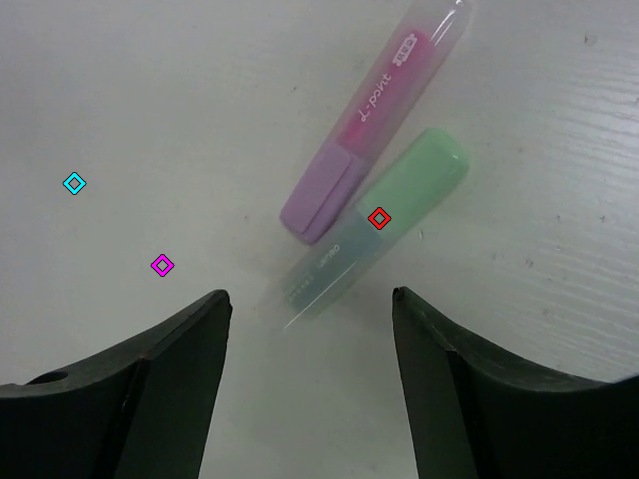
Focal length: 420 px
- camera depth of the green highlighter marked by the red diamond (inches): 6.7
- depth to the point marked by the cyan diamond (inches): 10.7
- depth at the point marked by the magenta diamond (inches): 9.4
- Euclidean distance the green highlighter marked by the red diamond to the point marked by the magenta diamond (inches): 5.3
